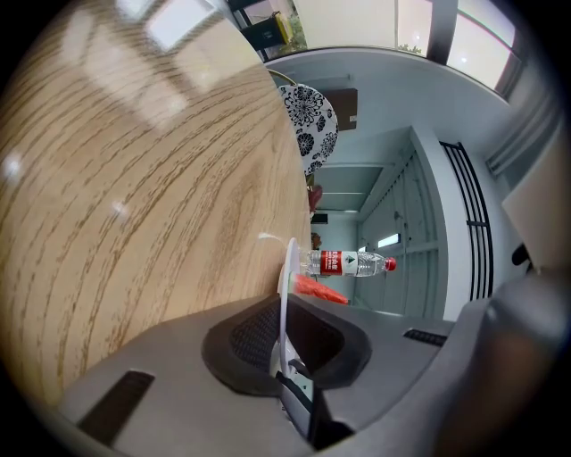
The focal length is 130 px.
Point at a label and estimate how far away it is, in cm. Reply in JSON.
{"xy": [335, 262], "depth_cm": 29.0}
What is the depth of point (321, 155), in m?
0.542
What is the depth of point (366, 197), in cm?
377.8
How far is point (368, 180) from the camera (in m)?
3.098
